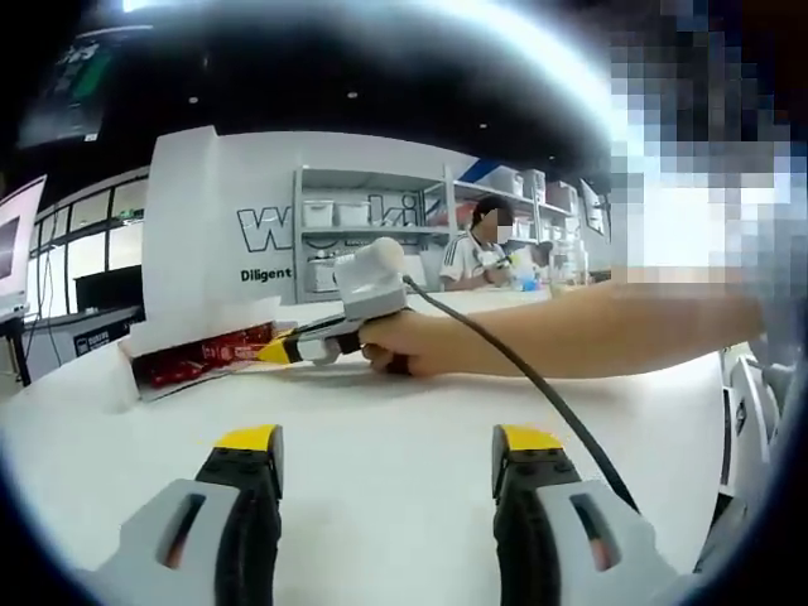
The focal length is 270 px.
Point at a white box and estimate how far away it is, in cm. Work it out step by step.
Location: (351, 213)
Endpoints: (337, 213), (369, 213)
Size in pixels = 369 - 337 = 32 px
True size ≈ 27.4 cm
Distance from the camera = focal length · true size / size in pixels = 270 · 27.4 / 32 = 231.2 cm
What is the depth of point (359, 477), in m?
0.14
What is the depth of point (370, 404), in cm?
23.8
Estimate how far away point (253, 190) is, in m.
2.15
